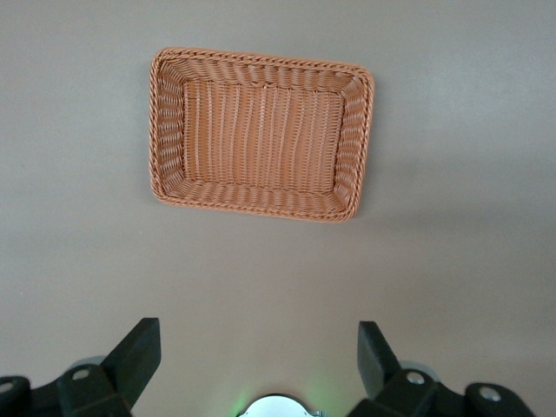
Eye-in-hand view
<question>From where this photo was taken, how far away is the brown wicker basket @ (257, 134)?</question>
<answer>Approx. 58.3 centimetres</answer>
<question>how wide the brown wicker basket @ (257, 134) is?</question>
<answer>Approx. 24.2 centimetres</answer>
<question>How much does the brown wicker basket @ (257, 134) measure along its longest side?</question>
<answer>Approx. 34.1 centimetres</answer>
